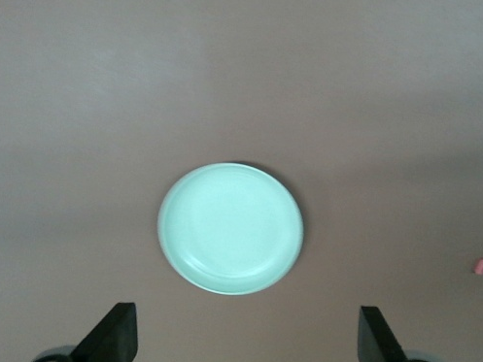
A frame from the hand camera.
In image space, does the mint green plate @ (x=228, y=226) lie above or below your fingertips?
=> Above
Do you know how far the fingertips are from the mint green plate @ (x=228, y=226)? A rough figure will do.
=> About 39 cm
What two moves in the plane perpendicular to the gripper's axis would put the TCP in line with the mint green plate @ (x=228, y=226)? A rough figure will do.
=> Left 5 cm / down 4 cm
